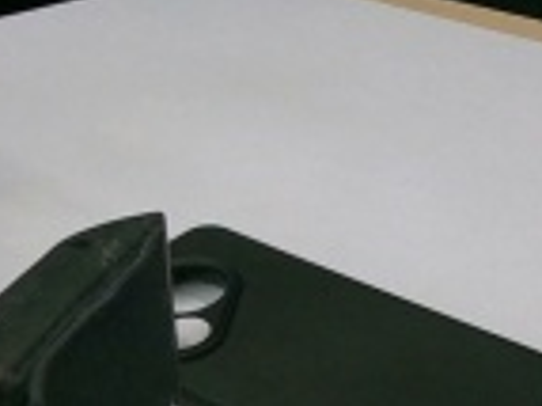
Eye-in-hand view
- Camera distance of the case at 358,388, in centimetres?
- It's 24.8 centimetres away.
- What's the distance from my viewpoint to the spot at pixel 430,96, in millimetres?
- About 469 millimetres from the camera.
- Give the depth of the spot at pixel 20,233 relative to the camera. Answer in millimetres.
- The camera is 371 millimetres from the spot at pixel 20,233.
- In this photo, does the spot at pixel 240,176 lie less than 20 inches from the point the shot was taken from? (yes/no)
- yes
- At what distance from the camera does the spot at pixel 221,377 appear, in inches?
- The spot at pixel 221,377 sits about 10.2 inches away.
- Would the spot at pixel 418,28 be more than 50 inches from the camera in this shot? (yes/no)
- no
